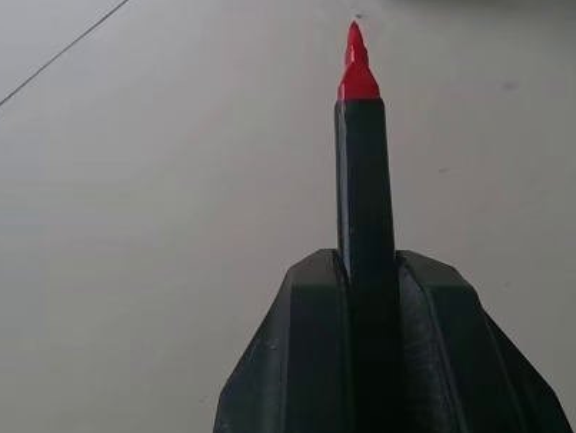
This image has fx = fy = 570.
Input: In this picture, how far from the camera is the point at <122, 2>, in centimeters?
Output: 28.3
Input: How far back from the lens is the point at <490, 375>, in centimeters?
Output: 6.2
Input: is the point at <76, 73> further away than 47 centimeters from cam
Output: no
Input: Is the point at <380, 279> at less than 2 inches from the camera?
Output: no
